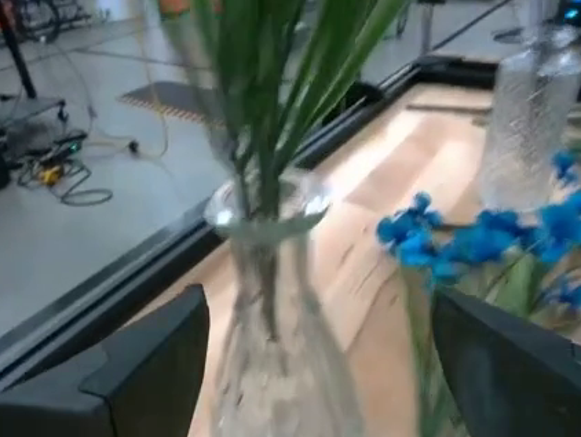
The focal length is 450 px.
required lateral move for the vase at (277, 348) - left
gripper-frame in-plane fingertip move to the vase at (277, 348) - left: 0.012 metres, down: 0.040 metres
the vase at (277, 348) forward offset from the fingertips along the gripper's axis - 0.039 metres
